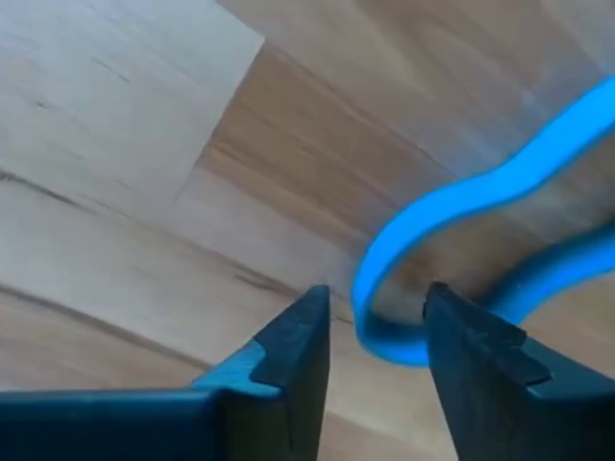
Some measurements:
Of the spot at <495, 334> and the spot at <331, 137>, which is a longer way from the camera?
The spot at <331, 137>.
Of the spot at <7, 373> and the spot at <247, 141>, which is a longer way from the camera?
The spot at <7, 373>.
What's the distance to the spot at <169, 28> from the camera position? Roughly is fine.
About 8 centimetres.
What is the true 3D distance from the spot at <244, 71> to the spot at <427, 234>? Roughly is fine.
About 6 centimetres.
